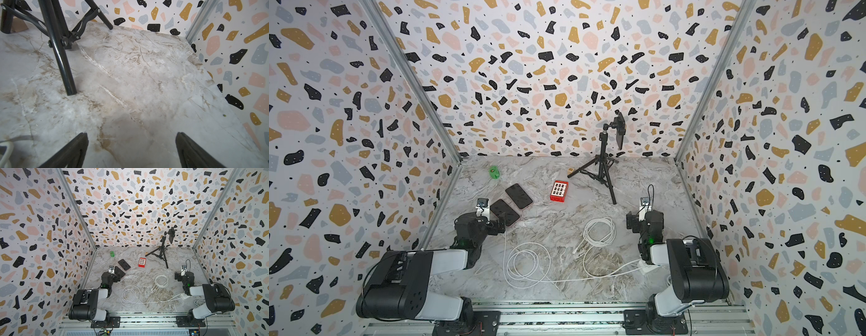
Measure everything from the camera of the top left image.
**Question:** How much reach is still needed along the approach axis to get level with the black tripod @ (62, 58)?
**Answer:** Around 9.3 cm.

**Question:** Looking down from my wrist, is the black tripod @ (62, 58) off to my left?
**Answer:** Yep.

